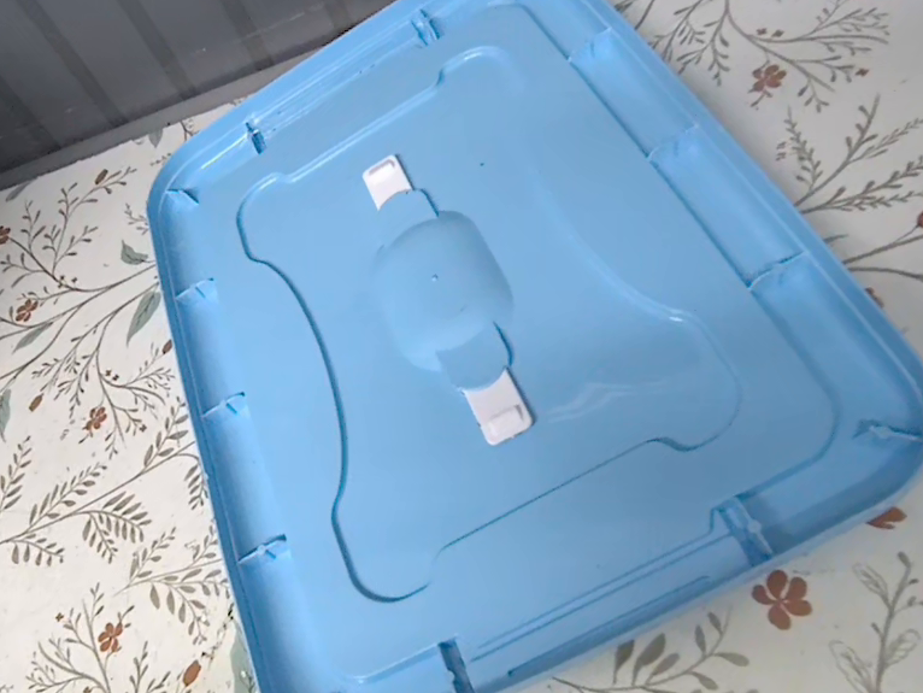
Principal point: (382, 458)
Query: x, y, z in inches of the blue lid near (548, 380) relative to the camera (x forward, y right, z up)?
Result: [12.5, 3.1, 1.1]
